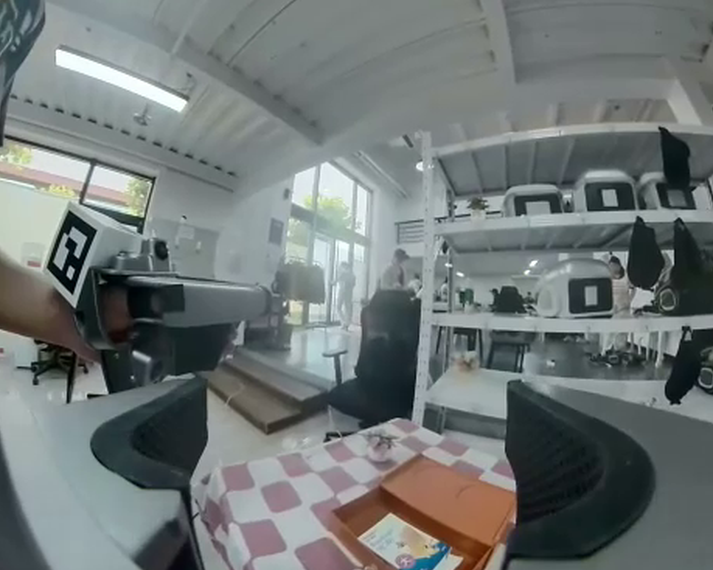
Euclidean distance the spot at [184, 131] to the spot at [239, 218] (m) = 1.5
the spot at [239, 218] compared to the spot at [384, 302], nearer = spot at [384, 302]
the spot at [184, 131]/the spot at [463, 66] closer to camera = spot at [463, 66]
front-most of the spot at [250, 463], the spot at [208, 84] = spot at [250, 463]
